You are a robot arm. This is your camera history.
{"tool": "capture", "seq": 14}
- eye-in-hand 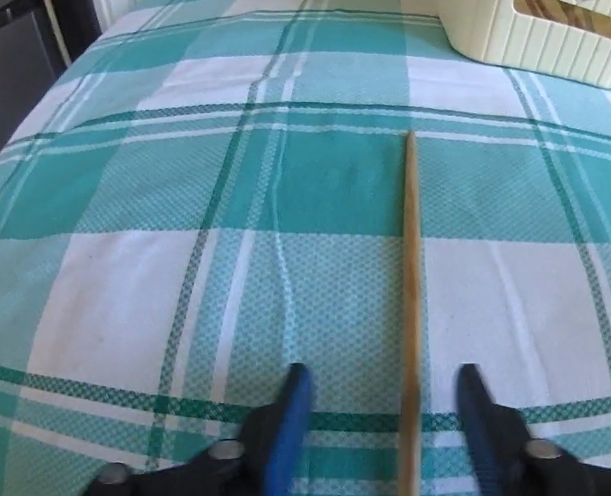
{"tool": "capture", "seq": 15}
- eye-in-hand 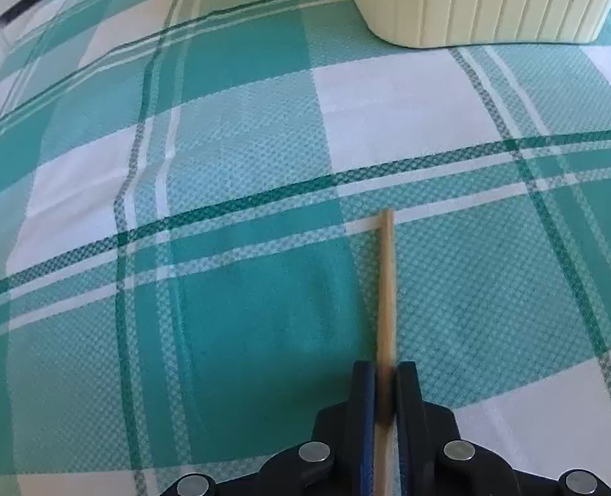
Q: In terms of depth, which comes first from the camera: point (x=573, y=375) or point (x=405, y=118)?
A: point (x=573, y=375)
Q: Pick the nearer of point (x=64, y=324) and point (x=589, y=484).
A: point (x=589, y=484)
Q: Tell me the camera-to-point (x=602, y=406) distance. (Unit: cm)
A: about 10.0 cm
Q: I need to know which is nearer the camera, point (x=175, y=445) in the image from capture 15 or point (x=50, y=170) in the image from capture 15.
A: point (x=175, y=445) in the image from capture 15
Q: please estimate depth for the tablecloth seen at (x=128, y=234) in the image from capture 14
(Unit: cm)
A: about 17.9 cm
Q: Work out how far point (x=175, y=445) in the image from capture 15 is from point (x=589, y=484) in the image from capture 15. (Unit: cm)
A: about 12.7 cm
